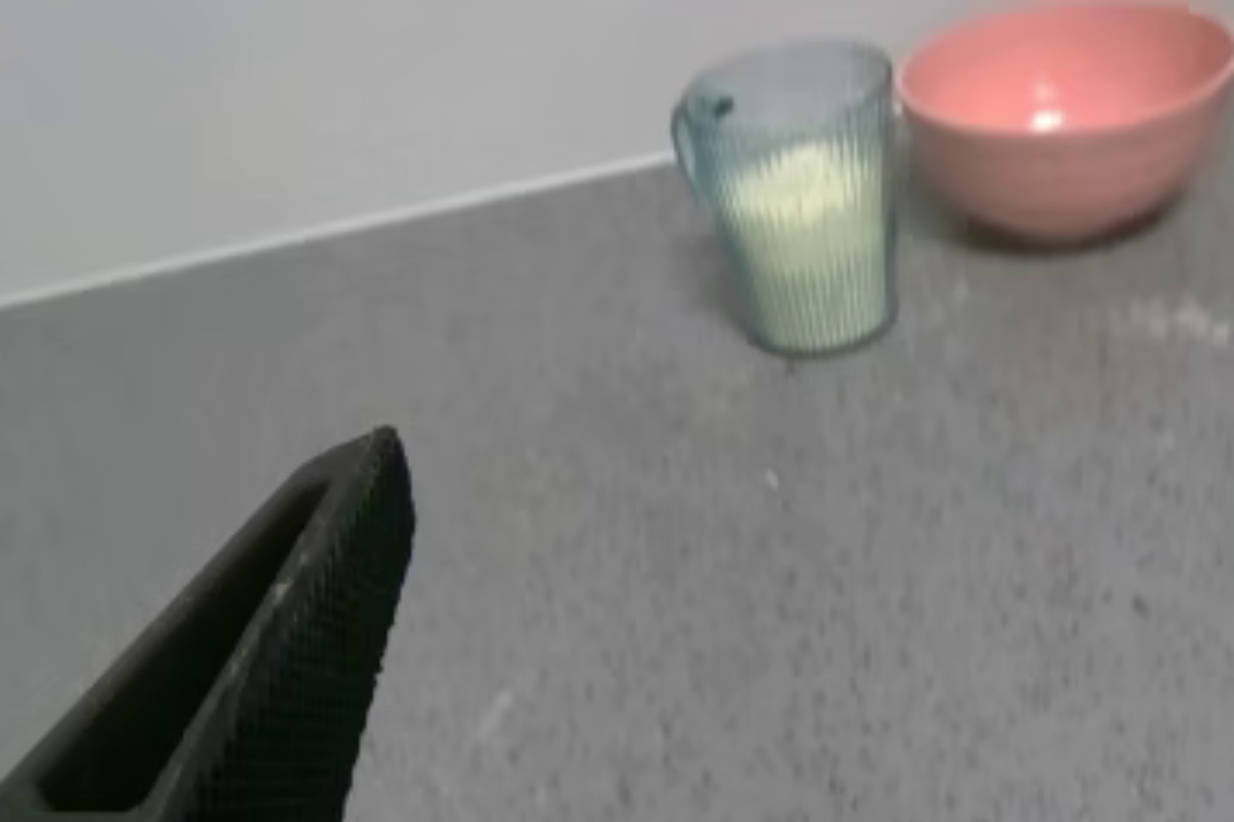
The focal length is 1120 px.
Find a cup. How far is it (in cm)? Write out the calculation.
Pixel: (800, 195)
Endpoints: (784, 46), (784, 354)
Size in the image = 354 − 46 = 308 px
Actual size ≈ 13.0 cm
Distance = focal length × actual size ÷ size in the image = 1120 × 13.0 ÷ 308 = 47.3 cm
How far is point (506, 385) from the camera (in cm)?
52.2
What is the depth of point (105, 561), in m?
0.479
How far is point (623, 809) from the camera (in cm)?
33.6
